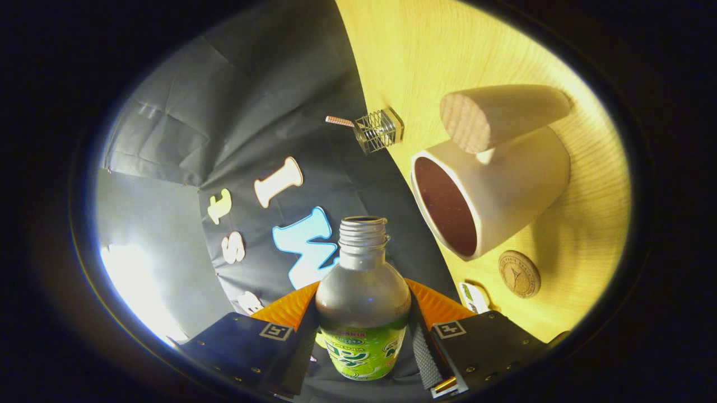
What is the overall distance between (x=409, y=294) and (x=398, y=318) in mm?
21

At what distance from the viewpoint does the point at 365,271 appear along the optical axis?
103 millimetres

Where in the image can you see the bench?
[566,279]

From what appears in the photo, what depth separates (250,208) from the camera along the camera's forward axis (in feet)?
2.776

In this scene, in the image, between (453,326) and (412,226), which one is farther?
(412,226)

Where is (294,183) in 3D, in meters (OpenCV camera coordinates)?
(-0.317, -0.133, 0.796)

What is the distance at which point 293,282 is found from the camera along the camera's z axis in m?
0.726

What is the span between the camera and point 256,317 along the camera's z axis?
7.4cm

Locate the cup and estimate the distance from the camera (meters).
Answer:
[487,190], 0.072 meters

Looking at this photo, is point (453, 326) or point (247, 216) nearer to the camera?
point (453, 326)

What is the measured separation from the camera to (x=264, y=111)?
26.05 inches

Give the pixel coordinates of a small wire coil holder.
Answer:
(379, 130)

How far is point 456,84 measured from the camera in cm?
14.8

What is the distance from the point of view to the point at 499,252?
0.222 metres

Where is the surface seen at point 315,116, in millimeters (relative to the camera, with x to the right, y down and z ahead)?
(-234, -511, 767)

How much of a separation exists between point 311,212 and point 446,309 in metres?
0.722

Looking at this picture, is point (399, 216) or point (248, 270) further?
point (248, 270)

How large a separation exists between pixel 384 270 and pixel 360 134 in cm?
36.7

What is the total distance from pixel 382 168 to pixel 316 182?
287 millimetres

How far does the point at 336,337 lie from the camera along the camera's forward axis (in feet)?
0.304
